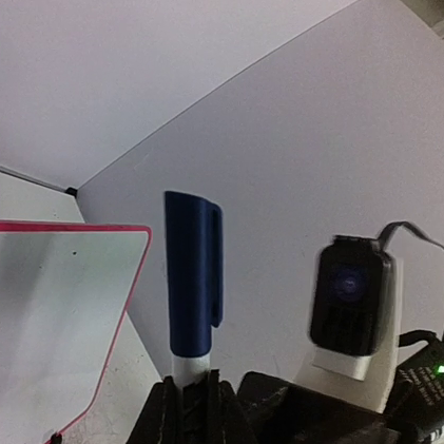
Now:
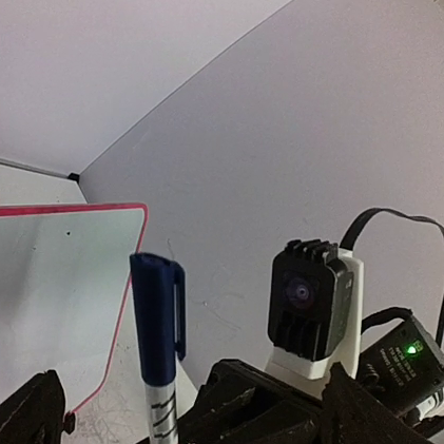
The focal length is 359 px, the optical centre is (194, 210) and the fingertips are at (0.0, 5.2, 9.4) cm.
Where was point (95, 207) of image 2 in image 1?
[102, 227]
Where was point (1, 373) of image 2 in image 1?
out of view
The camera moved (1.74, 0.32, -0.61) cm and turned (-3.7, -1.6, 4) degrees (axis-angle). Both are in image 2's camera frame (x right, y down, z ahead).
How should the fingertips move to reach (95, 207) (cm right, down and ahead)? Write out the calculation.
Same point in image 1: (102, 227)
Lens distortion: small
Without the rotation = (102, 227) rotated by (3.7, 1.6, -4) degrees = (113, 210)
Disparity in x = 113 - 95 = 18 px
Pixels from centre = 113 - 194 = -81 px
Depth = (focal length · move right - pixels from centre · move ahead) / disparity = (359 · 1.74 - (-81) · (-0.61)) / 18 = (624.66 - 49.41) / 18 = 575.25 / 18 = 32.0 cm
Right of the camera ≈ -9.1 cm
Down from the camera ≈ -0.3 cm
From the fingertips = (right, down, depth) - fingertips = (-9.1, -0.3, 32.0) - (0.0, 5.2, 9.4) = (-9.1, -5.5, 22.6) cm
Between the fingers? no
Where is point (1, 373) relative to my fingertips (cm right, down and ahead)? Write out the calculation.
Same point in image 1: out of view, so can't triangulate
Depth by eye ≈ 24.2 cm
Right of the camera ≈ -15.6 cm
Down from the camera ≈ 13.2 cm
From the fingertips = (right, down, depth) - fingertips = (-15.6, 13.2, 24.2) - (0.0, 5.2, 9.4) = (-15.6, 8.0, 14.8) cm
Between the fingers? no
